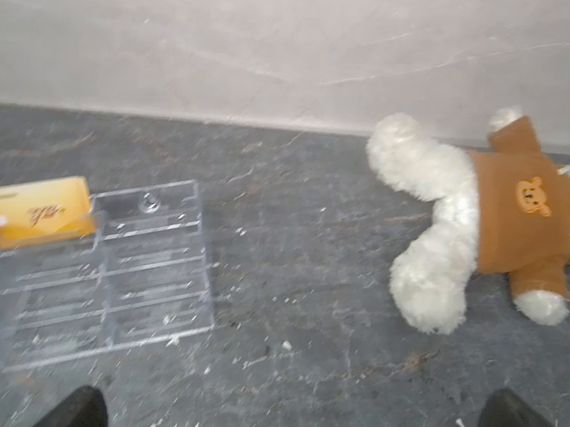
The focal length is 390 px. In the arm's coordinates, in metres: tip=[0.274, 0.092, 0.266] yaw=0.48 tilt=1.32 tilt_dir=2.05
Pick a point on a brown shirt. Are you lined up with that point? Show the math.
Brown shirt: pixel (521, 215)
Where the gripper would land if it went straight down: below the image
Error right in the image ~ 0.215 m
Error up in the image ~ 0.231 m
Image right, in the arm's axes = (cos(yaw), sin(yaw)) = (cos(0.48), sin(0.48)) = (0.887, 0.462)
Image up, in the arm's axes = (-sin(yaw), cos(yaw)) = (-0.462, 0.887)
Move = error right * image right + error up * image up = 0.215 * (0.887, 0.462) + 0.231 * (-0.462, 0.887) = (0.084, 0.304) m
New position = tip + move = (0.274, 0.092) + (0.084, 0.304) = (0.358, 0.396) m
Length of the move = sqrt(0.084**2 + 0.304**2) = 0.315 m
Lined up (within 0.02 m)? 0.315 >= 0.02, so no
